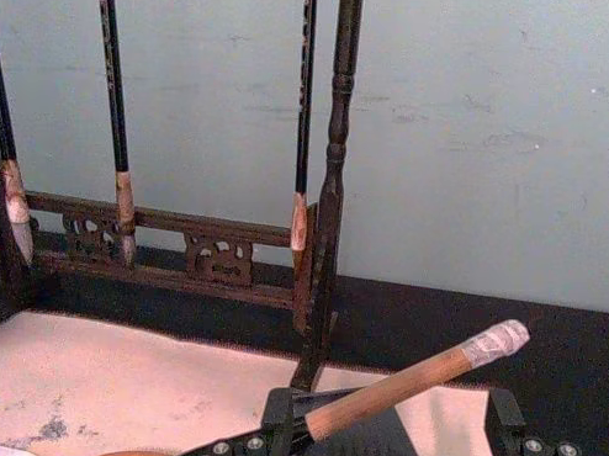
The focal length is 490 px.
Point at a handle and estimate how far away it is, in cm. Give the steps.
Location: (503, 339)
Opposite edges: (309, 431), (525, 329)
Span in pixels = √((525 - 309)² + (431 - 329)²) = 239 px
Physical span ≈ 11.5 cm
Distance from the camera = focal length · physical span / span in pixels = 490 · 11.5 / 239 = 23.6 cm
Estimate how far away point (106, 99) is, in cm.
47.6
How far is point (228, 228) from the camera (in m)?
0.329
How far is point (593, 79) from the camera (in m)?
0.408
